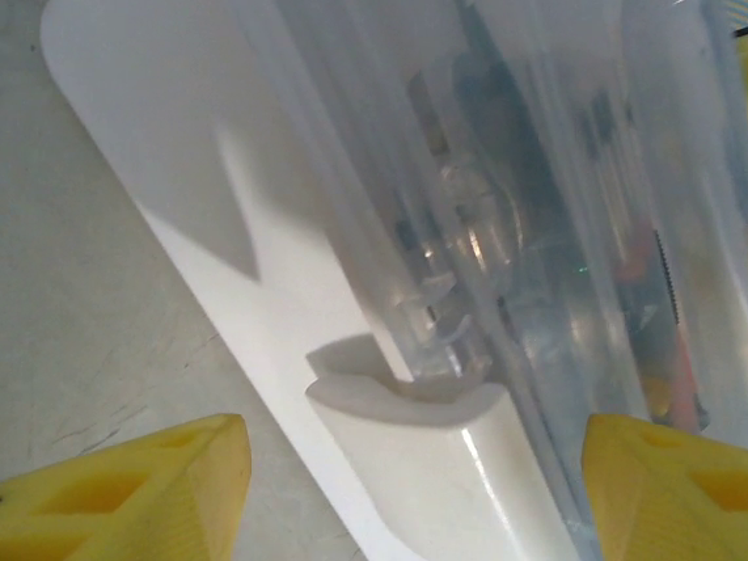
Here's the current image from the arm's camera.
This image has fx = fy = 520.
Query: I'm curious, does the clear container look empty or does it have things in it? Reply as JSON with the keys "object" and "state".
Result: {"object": "clear container", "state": "has things in it"}
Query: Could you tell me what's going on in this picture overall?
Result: A see-through plastic container with a white part and a curved white latch sits on a grey surface, with assorted items visible inside it. Two yellow gripper fingers reach in from the lower corners, and bright light casts shadows across the white plastic.
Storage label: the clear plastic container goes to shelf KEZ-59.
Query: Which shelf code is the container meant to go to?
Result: Shelf KEZ-59
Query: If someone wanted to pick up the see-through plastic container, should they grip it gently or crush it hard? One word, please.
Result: Gently
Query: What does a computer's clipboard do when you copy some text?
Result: It temporarily holds the copied text so you can paste it somewhere else.
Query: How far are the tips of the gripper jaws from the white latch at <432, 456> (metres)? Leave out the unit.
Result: 0.004
